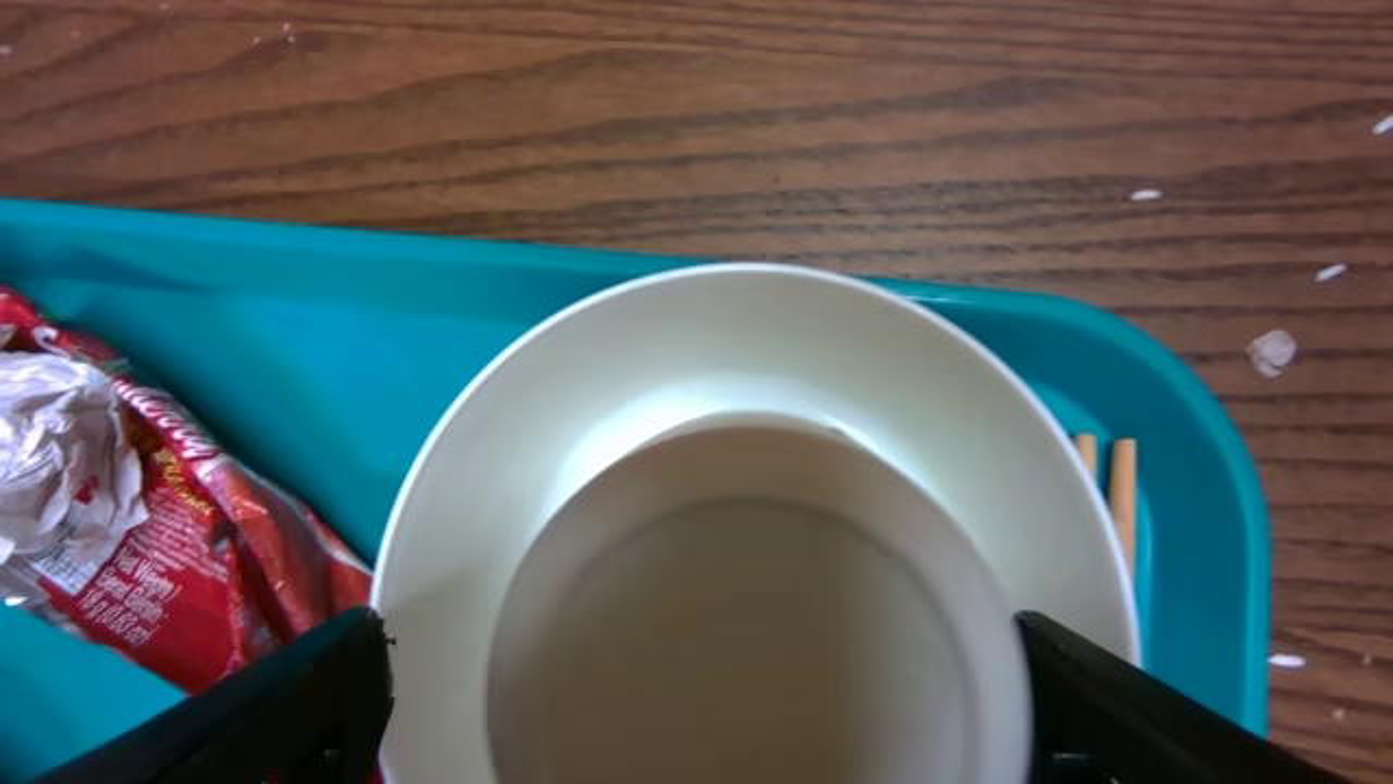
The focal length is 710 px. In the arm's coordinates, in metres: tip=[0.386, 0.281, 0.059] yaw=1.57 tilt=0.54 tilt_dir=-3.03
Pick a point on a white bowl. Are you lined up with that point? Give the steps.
White bowl: at (723, 338)
Spot straight below the gripper: (698, 615)
Error right in the picture ~ 0.004 m
Error up in the picture ~ 0.046 m
Picture right, in the arm's axes = (cos(yaw), sin(yaw)) = (cos(1.57), sin(1.57)) = (0.001, 1.000)
Picture up, in the arm's axes = (-sin(yaw), cos(yaw)) = (-1.000, 0.001)
Move = error right * picture right + error up * picture up = 0.004 * (0.001, 1.000) + 0.046 * (-1.000, 0.001) = (-0.046, 0.004) m
Goal = tip + move = (0.386, 0.281) + (-0.046, 0.004) = (0.340, 0.285) m
Length of the move = sqrt((-0.046)**2 + 0.004**2) = 0.046 m
Lined up (within 0.02 m)? 0.046 >= 0.02, so no
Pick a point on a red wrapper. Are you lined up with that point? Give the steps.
Red wrapper: at (229, 573)
Spot straight below the gripper: (698, 615)
Error right in the picture ~ -0.096 m
Error up in the picture ~ 0.002 m
Picture right, in the arm's axes = (cos(yaw), sin(yaw)) = (cos(1.57), sin(1.57)) = (0.001, 1.000)
Picture up, in the arm's axes = (-sin(yaw), cos(yaw)) = (-1.000, 0.001)
Move = error right * picture right + error up * picture up = -0.096 * (0.001, 1.000) + 0.002 * (-1.000, 0.001) = (-0.002, -0.096) m
Goal = tip + move = (0.386, 0.281) + (-0.002, -0.096) = (0.384, 0.185) m
Length of the move = sqrt((-0.002)**2 + (-0.096)**2) = 0.096 m
Lined up (within 0.02 m)? 0.096 >= 0.02, so no
